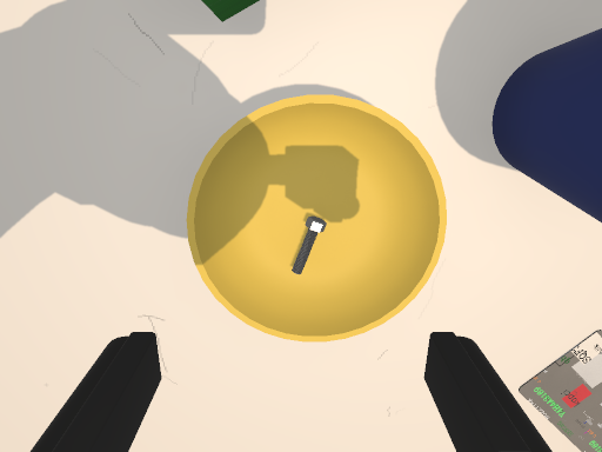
Question: Teleop check — nudging the hand 20 cm forward, would it still be short of the card?
Answer: No.

Question: For the bowl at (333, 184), what's the left/right correction for the gripper? (in cm) Number only. Use signs: + is right.
Answer: +1.7

Question: Which gripper-frame move puts the fingers right at the spot at (580, 151)? (in cm) Number only. Count right and up and forward as positive.
Answer: (+7.9, +4.7, +2.6)

Question: Is the spot at (186, 48) leftward or rightward of the gripper?
Answer: left

Question: Is my hand nearer to the bolt or to the spot at (275, 92)?
Answer: bolt

Question: left or right for the card
Answer: right

